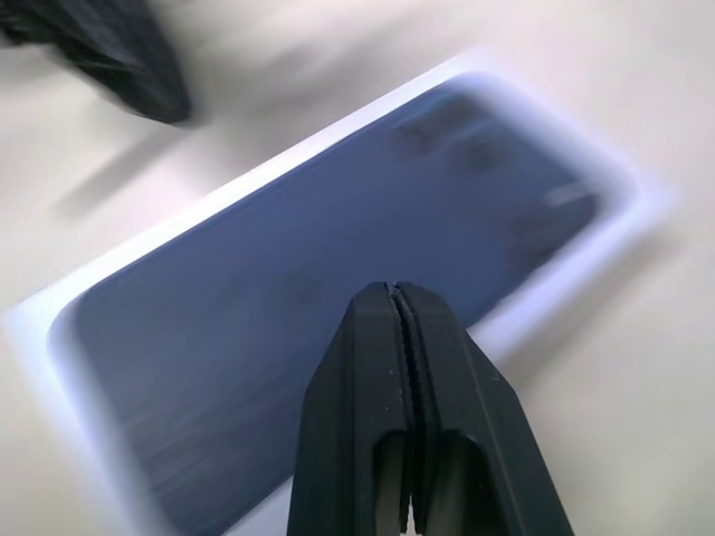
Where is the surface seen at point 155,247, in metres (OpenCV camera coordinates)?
(-0.054, -0.006, 0.121)

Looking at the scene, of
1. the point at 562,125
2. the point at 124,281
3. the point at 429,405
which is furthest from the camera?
the point at 562,125

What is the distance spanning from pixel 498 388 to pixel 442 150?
10.3 cm

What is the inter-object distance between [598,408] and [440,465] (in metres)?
0.086

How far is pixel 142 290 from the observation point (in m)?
0.110

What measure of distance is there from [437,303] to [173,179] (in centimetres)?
12.8

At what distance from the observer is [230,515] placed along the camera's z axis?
0.082 meters

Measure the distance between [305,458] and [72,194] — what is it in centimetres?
15.9

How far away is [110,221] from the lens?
16.1 cm

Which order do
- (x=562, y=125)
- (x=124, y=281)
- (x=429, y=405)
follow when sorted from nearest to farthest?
1. (x=429, y=405)
2. (x=124, y=281)
3. (x=562, y=125)

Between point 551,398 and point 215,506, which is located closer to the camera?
point 215,506

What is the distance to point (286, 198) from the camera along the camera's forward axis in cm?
12.4

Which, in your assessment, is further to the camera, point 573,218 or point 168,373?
point 573,218

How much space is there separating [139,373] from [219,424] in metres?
0.024

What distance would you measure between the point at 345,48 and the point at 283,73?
0.031 m

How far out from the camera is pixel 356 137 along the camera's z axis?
0.156 m

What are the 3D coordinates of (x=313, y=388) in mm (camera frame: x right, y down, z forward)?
(-6, 18, 67)

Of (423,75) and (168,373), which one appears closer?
(168,373)

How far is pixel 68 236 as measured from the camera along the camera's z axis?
0.519ft

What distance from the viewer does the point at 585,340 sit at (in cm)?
13.0

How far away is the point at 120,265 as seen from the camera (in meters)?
0.119

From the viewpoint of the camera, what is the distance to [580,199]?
145mm

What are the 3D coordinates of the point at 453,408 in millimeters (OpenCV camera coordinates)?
(14, 19, 61)
